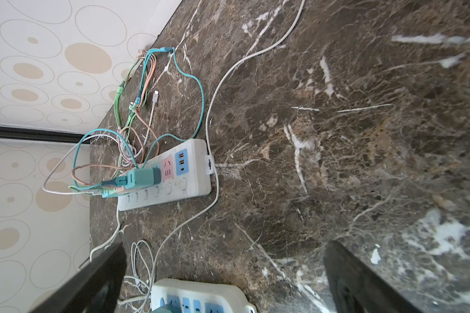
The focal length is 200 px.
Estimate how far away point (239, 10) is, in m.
0.293
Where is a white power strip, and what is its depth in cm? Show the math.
Location: (184, 163)
Edge pixels: (159, 155), (168, 202)
Apparent span = sqrt((168 - 159)^2 + (202 - 155)^2) = 48 px
Real span: about 7.9 cm
Depth = focal length * real span / apparent span = 200 * 7.9 / 48 = 32.9 cm
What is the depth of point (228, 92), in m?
0.292
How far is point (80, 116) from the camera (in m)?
0.751
